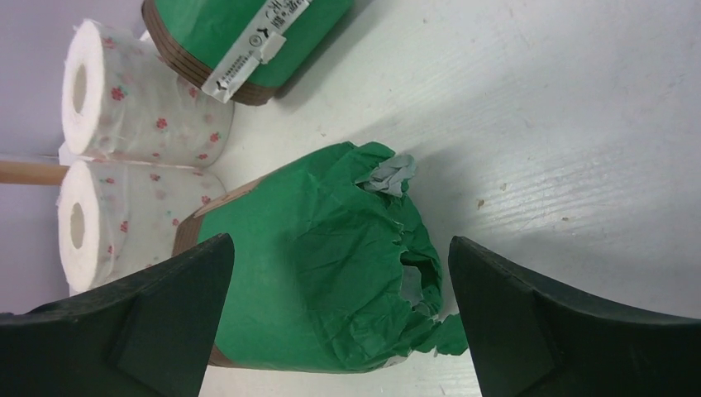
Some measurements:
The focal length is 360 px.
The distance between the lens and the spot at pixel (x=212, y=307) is 12 centimeters.
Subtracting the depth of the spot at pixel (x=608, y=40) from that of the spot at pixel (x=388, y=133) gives 8 centimeters.
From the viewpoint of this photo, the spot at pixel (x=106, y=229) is 27 centimeters away.
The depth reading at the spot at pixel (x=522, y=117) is 19 centimeters.
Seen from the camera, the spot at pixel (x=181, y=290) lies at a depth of 10 centimeters.
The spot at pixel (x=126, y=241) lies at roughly 28 centimeters from the camera.
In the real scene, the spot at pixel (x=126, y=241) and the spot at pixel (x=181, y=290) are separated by 22 centimeters, point to point.
